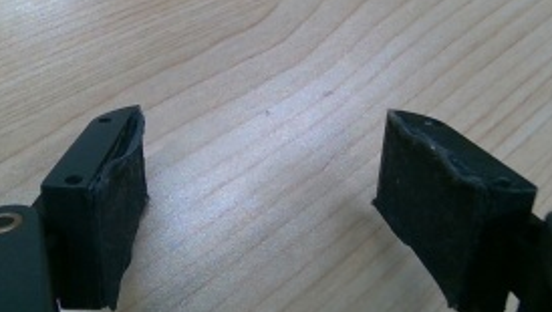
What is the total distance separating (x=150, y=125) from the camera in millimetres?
114

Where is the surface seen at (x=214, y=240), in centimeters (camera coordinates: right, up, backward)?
(-1.5, -2.0, -10.4)

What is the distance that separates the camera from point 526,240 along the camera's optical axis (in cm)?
7.1

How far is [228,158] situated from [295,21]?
0.055 m

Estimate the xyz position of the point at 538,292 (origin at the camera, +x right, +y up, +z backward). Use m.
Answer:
(0.037, -0.019, -0.068)

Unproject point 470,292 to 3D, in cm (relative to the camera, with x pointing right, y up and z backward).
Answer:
(3.1, -2.2, -7.5)

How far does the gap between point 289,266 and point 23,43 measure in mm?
97

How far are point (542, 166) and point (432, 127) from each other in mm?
66

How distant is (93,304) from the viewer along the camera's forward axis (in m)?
0.067

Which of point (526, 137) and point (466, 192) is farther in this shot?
point (526, 137)

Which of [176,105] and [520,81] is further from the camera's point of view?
[520,81]

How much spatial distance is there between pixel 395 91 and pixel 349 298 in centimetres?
6.4

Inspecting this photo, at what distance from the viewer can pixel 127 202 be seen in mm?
76

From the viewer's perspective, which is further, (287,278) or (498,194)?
(287,278)

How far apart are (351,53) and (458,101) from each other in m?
0.035

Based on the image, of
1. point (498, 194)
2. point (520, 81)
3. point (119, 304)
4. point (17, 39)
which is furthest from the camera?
point (520, 81)

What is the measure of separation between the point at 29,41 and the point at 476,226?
12.1 cm

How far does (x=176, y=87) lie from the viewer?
0.121m

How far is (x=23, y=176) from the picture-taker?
0.330ft

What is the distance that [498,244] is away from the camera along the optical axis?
0.072 m

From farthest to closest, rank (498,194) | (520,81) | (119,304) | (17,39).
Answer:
(520,81), (17,39), (119,304), (498,194)

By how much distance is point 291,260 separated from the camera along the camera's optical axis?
0.106m

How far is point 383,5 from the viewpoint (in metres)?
0.154
